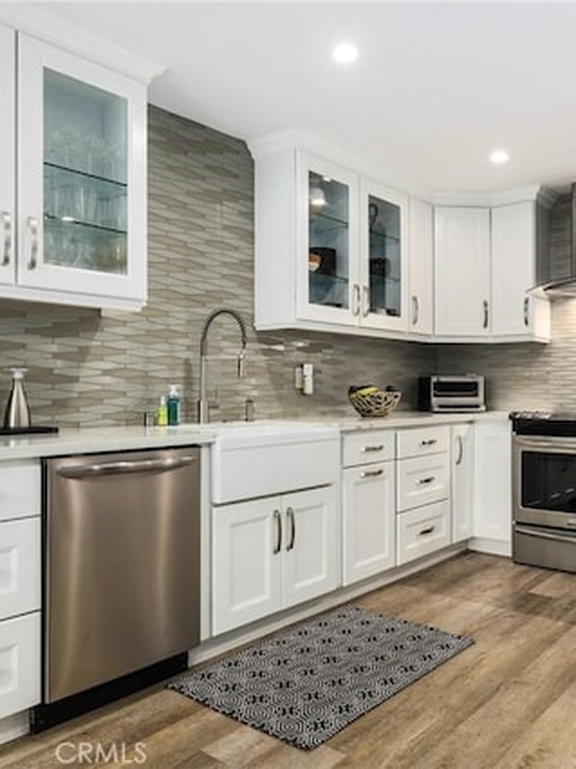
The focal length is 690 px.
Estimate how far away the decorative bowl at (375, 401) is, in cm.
386.1
